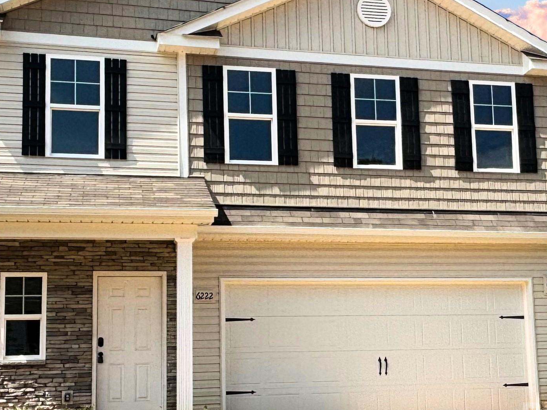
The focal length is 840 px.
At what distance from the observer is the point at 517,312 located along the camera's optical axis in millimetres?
13962

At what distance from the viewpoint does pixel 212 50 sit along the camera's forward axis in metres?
12.9

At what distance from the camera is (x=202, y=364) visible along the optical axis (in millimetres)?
12356

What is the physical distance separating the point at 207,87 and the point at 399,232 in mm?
3737

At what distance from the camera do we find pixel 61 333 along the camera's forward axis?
38.8 feet

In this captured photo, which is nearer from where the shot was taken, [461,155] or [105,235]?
[105,235]

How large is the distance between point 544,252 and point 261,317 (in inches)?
193

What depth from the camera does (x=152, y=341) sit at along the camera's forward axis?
1229cm

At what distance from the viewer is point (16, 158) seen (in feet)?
39.9

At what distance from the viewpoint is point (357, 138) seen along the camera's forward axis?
1350 cm

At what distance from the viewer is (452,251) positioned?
13.7m

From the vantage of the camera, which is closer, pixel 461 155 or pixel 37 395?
pixel 37 395

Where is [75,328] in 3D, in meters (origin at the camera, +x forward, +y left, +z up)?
(11.91, 2.81, -1.75)

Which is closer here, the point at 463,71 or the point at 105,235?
the point at 105,235

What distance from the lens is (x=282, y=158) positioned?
13022mm

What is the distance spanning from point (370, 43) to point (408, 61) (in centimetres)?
72

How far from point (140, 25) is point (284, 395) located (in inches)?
240

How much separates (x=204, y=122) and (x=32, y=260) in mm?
3271

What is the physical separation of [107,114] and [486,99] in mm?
6311

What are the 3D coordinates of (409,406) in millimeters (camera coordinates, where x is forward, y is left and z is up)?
(13312, -2117, -3149)

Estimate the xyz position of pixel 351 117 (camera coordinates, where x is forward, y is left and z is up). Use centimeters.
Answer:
(1347, -125, 141)
